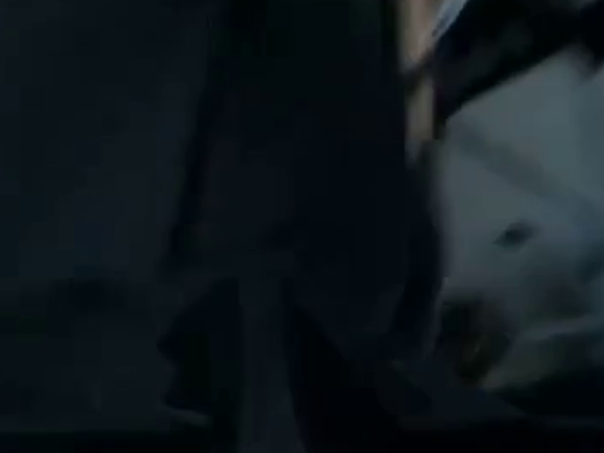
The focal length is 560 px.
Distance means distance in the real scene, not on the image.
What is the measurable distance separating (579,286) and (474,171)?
54.1cm

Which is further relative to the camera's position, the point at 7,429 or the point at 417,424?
the point at 417,424

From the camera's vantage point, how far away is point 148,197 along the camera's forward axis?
0.29 metres

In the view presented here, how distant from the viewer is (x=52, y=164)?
257 mm

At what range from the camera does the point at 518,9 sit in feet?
2.19

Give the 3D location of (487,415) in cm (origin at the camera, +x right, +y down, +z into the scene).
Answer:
(1.8, 1.9, 6.1)

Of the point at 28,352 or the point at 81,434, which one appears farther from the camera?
the point at 28,352

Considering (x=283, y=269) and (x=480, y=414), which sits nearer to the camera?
(x=480, y=414)

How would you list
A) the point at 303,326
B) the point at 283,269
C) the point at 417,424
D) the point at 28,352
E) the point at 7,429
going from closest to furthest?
the point at 7,429 → the point at 417,424 → the point at 303,326 → the point at 28,352 → the point at 283,269

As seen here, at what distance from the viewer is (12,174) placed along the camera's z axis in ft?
0.80

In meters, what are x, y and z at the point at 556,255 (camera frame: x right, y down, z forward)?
(0.850, 0.097, 2.041)

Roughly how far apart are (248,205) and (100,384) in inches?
5.35

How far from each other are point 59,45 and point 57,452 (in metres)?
0.28

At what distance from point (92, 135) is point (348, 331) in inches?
9.16

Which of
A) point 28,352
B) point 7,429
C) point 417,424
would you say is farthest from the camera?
point 28,352

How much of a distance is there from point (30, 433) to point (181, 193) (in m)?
0.28

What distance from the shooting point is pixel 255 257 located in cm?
33.5

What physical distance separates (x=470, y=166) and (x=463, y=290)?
444 mm

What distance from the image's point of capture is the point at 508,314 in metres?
1.81

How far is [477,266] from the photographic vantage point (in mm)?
1799

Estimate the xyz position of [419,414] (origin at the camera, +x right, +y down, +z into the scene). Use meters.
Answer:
(0.012, 0.019, 0.061)

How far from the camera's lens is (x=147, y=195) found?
29.3 cm

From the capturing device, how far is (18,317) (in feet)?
0.79
